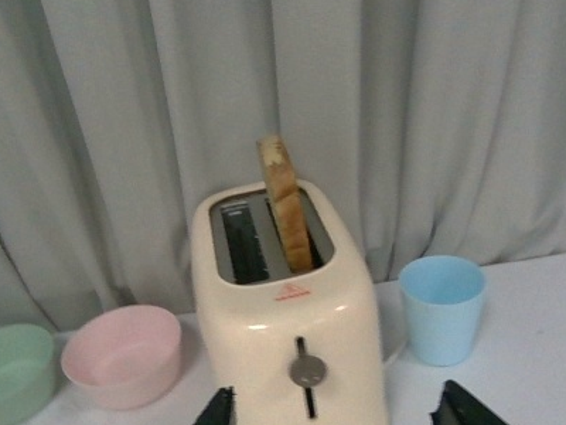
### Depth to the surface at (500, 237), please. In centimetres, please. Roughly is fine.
Approx. 57 centimetres.

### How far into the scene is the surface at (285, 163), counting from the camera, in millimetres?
Approx. 427 millimetres.

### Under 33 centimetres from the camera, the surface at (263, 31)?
No.

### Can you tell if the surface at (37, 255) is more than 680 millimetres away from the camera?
No.

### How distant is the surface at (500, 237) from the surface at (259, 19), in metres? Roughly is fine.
Approx. 0.32 metres.

